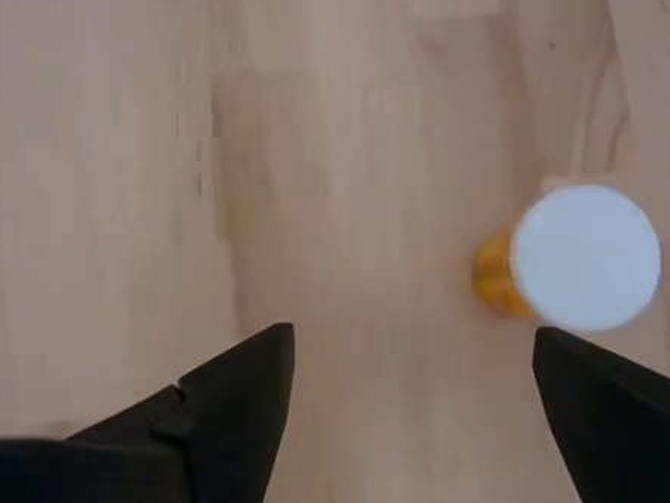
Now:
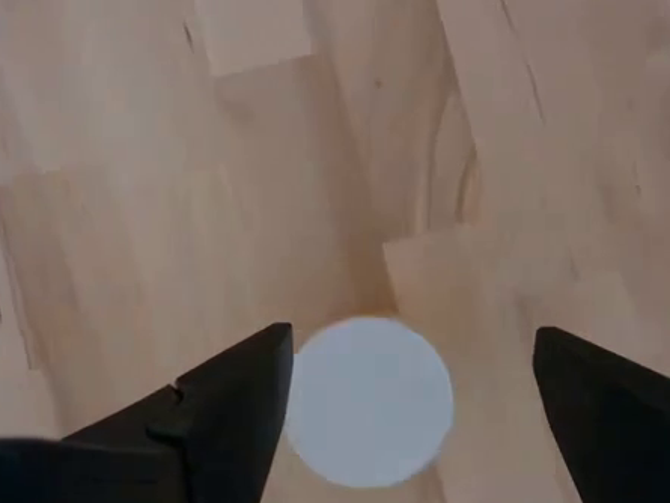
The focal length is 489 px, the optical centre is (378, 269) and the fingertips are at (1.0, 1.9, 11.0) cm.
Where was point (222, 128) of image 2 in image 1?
[416, 61]
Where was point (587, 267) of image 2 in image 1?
out of view
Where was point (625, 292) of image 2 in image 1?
out of view
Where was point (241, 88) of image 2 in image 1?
[438, 33]
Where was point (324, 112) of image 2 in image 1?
[504, 61]
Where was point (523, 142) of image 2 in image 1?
[669, 111]
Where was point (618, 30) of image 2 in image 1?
out of view
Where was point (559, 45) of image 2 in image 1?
out of view
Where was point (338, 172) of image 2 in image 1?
[510, 111]
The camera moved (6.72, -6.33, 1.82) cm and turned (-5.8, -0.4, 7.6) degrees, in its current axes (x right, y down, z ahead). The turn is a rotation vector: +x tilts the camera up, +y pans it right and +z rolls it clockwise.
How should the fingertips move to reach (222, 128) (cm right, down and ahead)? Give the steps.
Match in image 1: (416, 61)
Lens distortion: small
Corrected for the turn = (416, 61) rotated by (5.8, 0.4, -7.6) degrees = (389, -4)
Parallax in x = 389 - 222 = 167 px
Pixels from centre = 389 - 378 = 11 px
Depth = (focal length * move right - pixels from centre * move ahead) / parallax = (489 * 6.72 - 11 * 1.82) / 167 = (3286.08 - 20.02) / 167 = 3266.06 / 167 = 19.6 cm
Right of the camera = (x - centre x) * depth / focal length = (222 - 378) * 19.6 / 489 = -6.3 cm
Down from the camera = (y - centre y) * depth / focal length = (128 - 269) * 19.6 / 489 = -5.7 cm
Offset = (right, down, depth) - fingertips = (-6.3, -5.7, 19.6) - (1.0, 1.9, 11.0) = (-7.3, -7.6, 8.6) cm
Between the fingers? no
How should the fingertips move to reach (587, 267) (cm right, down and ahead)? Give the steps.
Match in image 1: out of view, so can't triangulate
Depth: about 20.2 cm
Right of the camera = (x - centre x) * depth / focal length = (587 - 378) * 20.2 / 489 = 8.6 cm
Down from the camera = (y - centre y) * depth / focal length = (267 - 269) * 20.2 / 489 = -0.1 cm
Offset = (right, down, depth) - fingertips = (8.6, -0.1, 20.2) - (1.0, 1.9, 11.0) = (7.6, -2.0, 9.2) cm
Between the fingers? no
